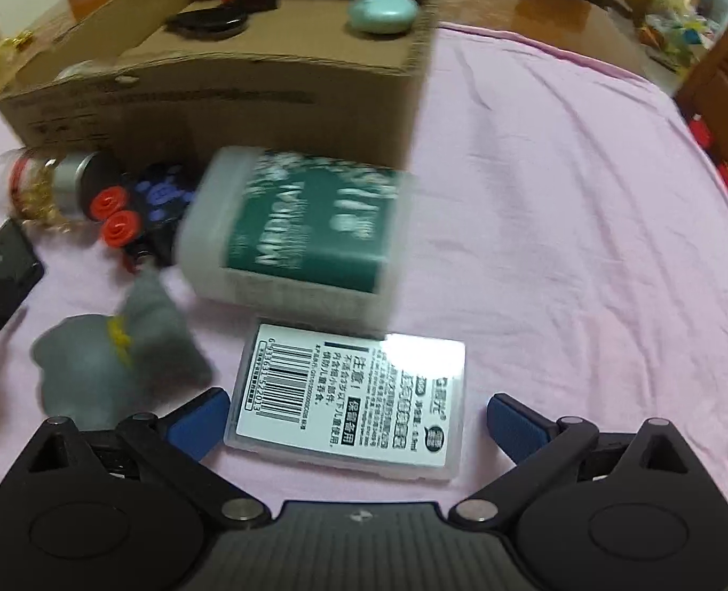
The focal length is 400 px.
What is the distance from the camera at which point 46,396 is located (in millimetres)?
107

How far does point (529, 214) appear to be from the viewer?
19.0 cm

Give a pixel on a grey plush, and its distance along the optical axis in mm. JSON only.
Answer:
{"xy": [107, 357], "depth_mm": 117}

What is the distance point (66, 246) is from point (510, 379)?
237mm

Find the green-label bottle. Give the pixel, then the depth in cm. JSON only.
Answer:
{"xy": [294, 230], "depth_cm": 13.4}

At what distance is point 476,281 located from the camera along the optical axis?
6.79 inches

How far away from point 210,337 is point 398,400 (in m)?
0.081

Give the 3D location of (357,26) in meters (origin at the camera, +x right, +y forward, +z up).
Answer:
(-0.005, 0.237, 0.193)

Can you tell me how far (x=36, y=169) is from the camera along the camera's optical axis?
0.153 metres

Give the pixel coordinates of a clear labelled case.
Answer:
(350,400)

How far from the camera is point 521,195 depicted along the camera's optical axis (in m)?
0.195

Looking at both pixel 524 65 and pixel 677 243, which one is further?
pixel 524 65

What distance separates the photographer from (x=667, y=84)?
1.759 metres

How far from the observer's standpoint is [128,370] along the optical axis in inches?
4.78

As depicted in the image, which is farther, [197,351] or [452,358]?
[452,358]

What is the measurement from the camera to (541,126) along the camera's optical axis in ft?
0.734

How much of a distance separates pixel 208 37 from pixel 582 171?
0.284 m

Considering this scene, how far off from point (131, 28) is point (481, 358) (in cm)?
35.4

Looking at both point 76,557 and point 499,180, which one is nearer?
point 76,557

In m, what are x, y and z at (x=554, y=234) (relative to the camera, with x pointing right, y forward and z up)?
(0.097, 0.185, 0.031)
